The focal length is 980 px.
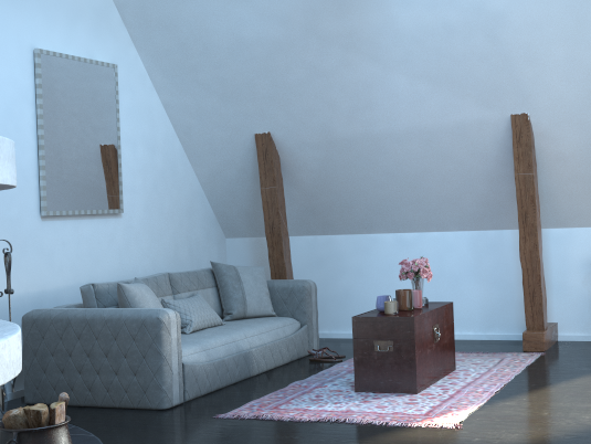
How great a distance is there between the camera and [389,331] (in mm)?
6233

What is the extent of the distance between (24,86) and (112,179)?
113cm

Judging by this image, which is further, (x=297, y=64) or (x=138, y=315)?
(x=297, y=64)

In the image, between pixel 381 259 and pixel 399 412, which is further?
pixel 381 259

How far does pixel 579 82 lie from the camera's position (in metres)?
7.13

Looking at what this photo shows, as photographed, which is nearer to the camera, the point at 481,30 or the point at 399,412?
the point at 399,412

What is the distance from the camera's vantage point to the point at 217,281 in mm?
7914

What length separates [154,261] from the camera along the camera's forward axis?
834 centimetres

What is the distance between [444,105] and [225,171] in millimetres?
2222

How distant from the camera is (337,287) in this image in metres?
9.02

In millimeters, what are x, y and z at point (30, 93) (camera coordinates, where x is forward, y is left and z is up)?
(6982, 1858, 905)

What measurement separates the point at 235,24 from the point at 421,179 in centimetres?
201

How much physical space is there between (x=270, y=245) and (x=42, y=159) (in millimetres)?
2306

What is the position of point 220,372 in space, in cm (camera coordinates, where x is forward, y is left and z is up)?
(668, 51, -102)

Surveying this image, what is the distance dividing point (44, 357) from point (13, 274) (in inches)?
27.6

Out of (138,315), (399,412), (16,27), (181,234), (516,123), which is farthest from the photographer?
(181,234)

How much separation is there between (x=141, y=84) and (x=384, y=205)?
2.32 m

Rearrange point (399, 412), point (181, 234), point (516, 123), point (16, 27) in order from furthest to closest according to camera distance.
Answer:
1. point (181, 234)
2. point (516, 123)
3. point (16, 27)
4. point (399, 412)

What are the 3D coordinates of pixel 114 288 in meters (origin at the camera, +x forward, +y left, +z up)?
(6.75, 1.23, -0.45)

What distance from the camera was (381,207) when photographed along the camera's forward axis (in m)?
8.60

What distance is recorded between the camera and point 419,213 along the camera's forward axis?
852 centimetres

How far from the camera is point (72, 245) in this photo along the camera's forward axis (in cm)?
736

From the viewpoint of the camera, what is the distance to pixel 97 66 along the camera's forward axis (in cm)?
765
